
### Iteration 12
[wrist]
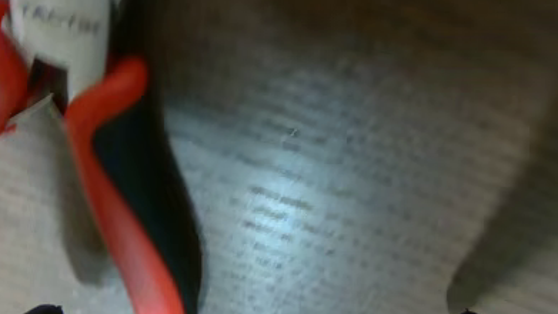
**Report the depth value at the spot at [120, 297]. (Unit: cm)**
10.5 cm

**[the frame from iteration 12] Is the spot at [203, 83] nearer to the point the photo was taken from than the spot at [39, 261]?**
yep

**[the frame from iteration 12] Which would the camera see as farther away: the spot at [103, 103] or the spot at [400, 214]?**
the spot at [400, 214]


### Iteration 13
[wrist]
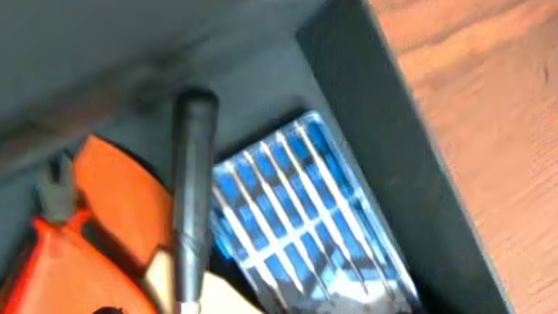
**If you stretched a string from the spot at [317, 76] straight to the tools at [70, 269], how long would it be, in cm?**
14.5 cm

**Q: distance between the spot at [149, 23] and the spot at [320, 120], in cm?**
11.1 cm

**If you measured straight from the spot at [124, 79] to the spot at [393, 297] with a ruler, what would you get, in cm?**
17.4 cm

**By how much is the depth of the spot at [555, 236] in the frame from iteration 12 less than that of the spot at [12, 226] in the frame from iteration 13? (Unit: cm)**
11.3 cm

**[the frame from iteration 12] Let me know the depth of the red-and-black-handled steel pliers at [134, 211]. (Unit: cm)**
7.6 cm

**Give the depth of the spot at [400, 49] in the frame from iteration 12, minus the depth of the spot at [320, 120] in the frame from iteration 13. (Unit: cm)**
-16.7 cm

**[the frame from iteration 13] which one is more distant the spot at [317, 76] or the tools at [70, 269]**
the spot at [317, 76]

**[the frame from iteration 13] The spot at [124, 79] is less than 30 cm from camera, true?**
yep

